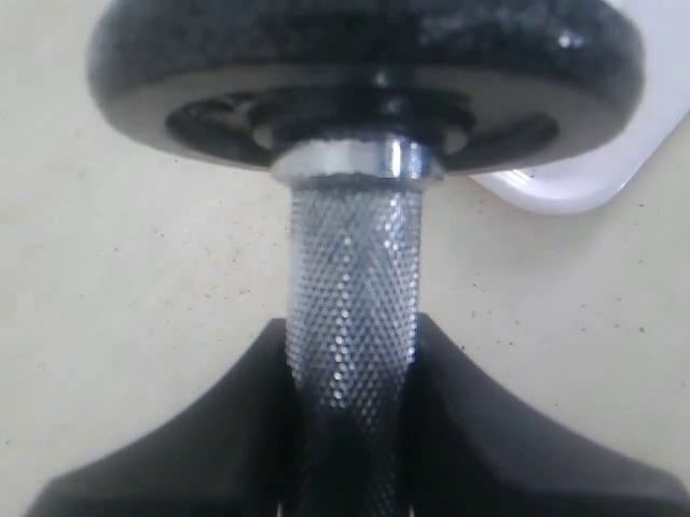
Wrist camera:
Q: Is pixel (245, 191) further back in the scene than pixel (239, 459)?
A: Yes.
Q: How far back from the lens is pixel (317, 117)? Tell me briefly.
A: Approximately 0.082 meters.
Q: Let me know the depth of pixel (540, 187). Tell me briefly.
A: Looks like 0.177 meters.
Q: Find the distance between pixel (487, 434) and the camera. Tell me briefly.
A: 0.070 meters or so.
Q: Along the viewing direction, how far away is pixel (127, 241)? Answer in a sentence.
A: I'd estimate 0.208 meters.
Q: Judging from the image, how far is pixel (487, 434) from pixel (245, 191)? Tell me briefly.
A: ~0.155 meters
Q: At what distance from the camera does pixel (132, 279) appear? Answer in a sentence.
A: The depth is 0.200 meters.
Q: How much distance lies between pixel (317, 117) and pixel (540, 187), point to point? Tell me briefly.
A: ~0.117 meters
